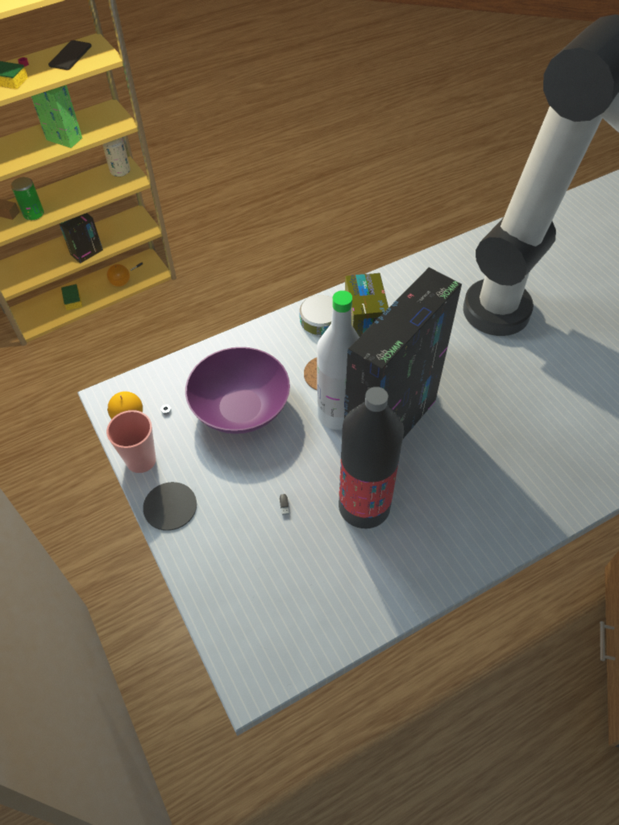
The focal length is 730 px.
Give me the range from the camera to the box at (405, 349). (in m) Answer in a sentence.
Answer: From the look of it, the box at (405, 349) is 1.04 m from the camera.
Could you estimate how far pixel (225, 372) is from the camera, in m? Tell me briefly.
Answer: The camera depth at pixel (225, 372) is 1.36 m.
Which is closer to where the photo was taken from, the can at (316, 314) or the bottle at (334, 362)? Answer in a sentence.
Answer: For the can at (316, 314) versus the bottle at (334, 362), closer to the camera is the bottle.
Tell me how far into the scene the plug at (284, 504) sits, measured from the camera. (in m) Answer in a sentence.
Answer: The estimated depth of the plug at (284, 504) from the camera is 1.22 m.
how far away is pixel (298, 358) from the camera in this shot
(in m) Tell me briefly.
Answer: The camera is separated from pixel (298, 358) by 1.41 m.
Could you estimate how far pixel (98, 233) is from the camera, in m? Tell me briefly.
Answer: The range from the camera to pixel (98, 233) is 2.59 m.
